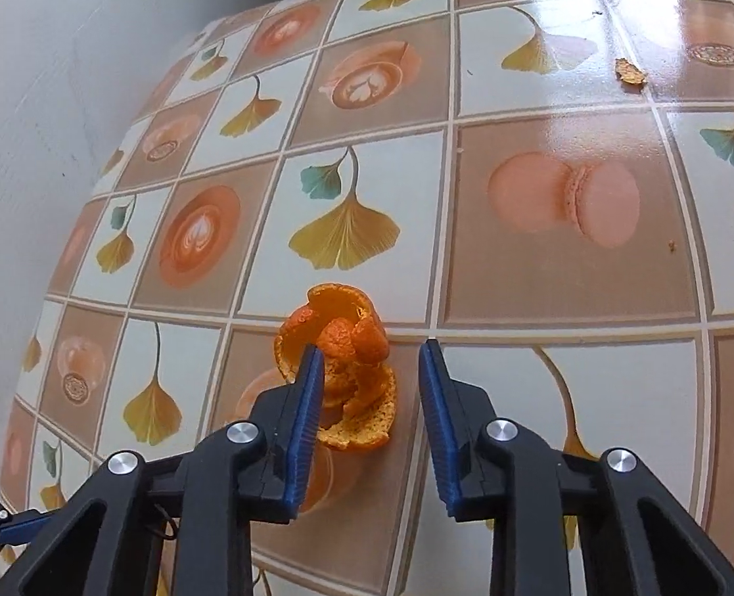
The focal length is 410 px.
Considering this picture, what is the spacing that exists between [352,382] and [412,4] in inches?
10.05

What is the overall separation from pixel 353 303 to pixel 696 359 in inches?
4.77

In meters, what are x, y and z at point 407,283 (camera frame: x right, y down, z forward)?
(0.016, -0.006, 0.157)

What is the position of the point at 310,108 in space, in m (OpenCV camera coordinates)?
(-0.035, -0.115, 0.227)

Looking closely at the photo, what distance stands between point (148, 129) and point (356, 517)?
1.245 feet

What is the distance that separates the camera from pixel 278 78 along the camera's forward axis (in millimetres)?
260

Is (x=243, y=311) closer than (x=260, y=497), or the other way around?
(x=260, y=497)

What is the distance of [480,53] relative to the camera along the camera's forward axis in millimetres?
185

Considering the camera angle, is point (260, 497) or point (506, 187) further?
point (506, 187)

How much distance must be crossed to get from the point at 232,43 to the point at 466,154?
31.2 centimetres

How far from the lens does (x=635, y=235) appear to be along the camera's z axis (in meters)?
0.123

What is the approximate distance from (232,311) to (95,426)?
134mm

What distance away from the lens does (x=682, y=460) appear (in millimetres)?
91

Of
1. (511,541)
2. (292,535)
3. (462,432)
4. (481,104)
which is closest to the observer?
(511,541)

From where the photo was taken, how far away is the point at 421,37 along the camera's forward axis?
0.690 ft

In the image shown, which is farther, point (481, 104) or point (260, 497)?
point (481, 104)

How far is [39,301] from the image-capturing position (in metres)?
0.299

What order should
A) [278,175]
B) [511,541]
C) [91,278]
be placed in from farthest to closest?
[91,278] → [278,175] → [511,541]

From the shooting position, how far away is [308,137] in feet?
0.709

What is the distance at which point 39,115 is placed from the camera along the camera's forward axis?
10.64 inches

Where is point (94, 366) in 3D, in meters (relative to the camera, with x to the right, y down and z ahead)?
(-0.184, 0.051, 0.228)

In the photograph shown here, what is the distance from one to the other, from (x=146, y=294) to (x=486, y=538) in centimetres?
22.6

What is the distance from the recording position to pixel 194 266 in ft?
0.710
